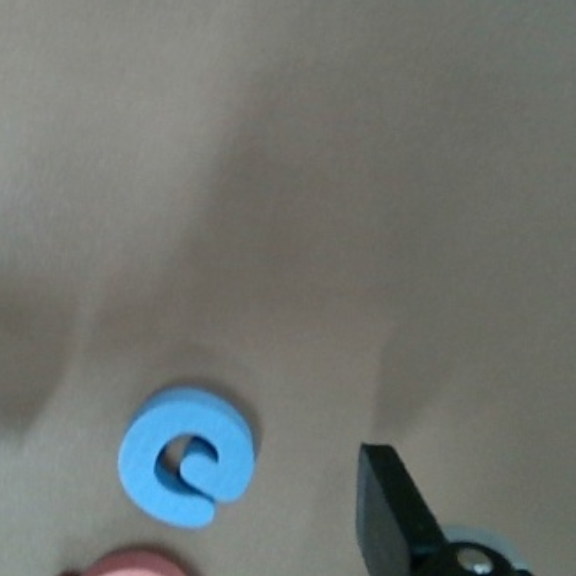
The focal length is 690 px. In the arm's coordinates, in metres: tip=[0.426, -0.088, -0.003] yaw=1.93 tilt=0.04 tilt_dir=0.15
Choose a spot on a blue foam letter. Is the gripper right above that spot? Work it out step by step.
Blue foam letter: pixel (186, 454)
Spot straight below the gripper: (156, 476)
Error right in the picture ≈ 0.007 m
Error up in the picture ≈ 0.006 m
Picture right, in the arm's axes = (cos(yaw), sin(yaw)) = (cos(1.93), sin(1.93)) = (-0.352, 0.936)
Picture up, in the arm's axes = (-sin(yaw), cos(yaw)) = (-0.936, -0.352)
Move = error right × picture right + error up × picture up = 0.007 × (-0.352, 0.936) + 0.006 × (-0.936, -0.352) = (-0.008, 0.004) m
Target = tip + move = (0.426, -0.088) + (-0.008, 0.004) = (0.418, -0.084) m
Length of the move = √((-0.008)² + 0.004²) = 0.009 m
Lined up (within 0.02 m)? 0.009 < 0.02, so yes
